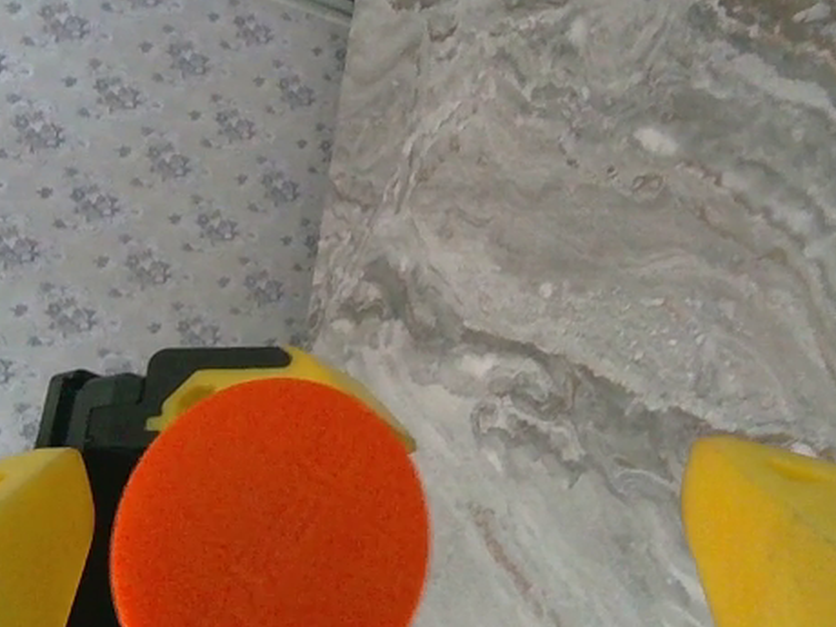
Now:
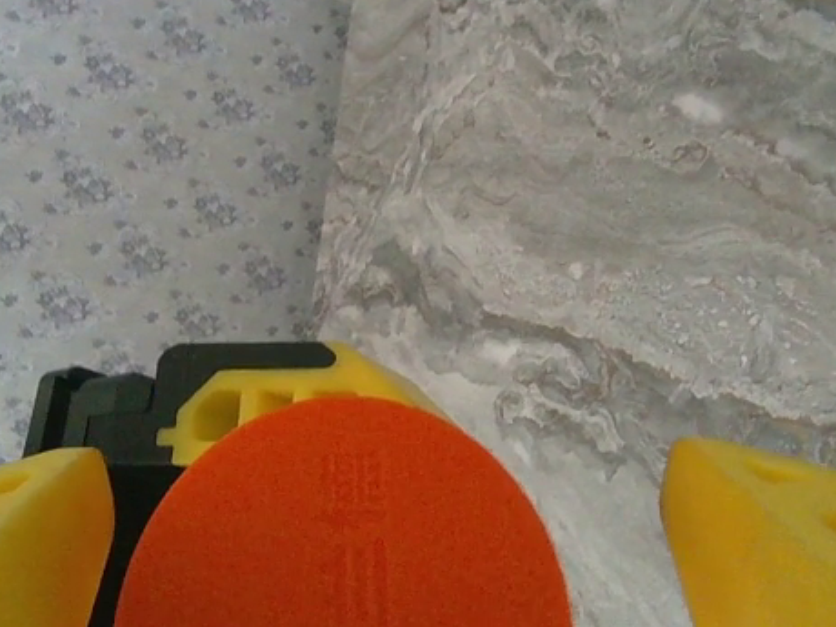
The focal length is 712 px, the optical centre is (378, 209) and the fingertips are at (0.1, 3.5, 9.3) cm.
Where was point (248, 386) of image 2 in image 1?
[220, 382]
